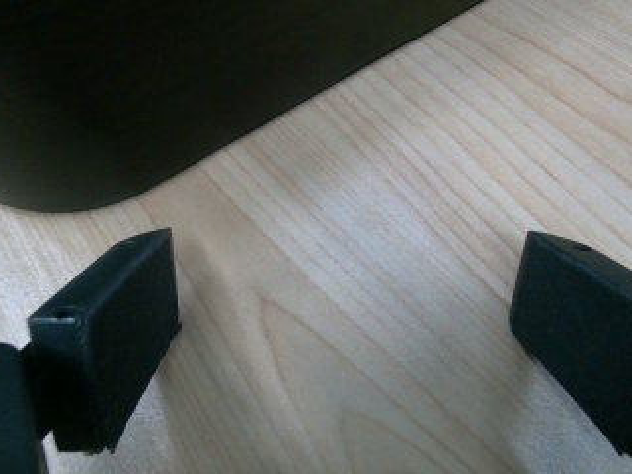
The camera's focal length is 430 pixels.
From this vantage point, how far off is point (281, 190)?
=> 117 mm
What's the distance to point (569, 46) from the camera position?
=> 147 mm
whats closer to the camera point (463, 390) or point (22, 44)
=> point (22, 44)
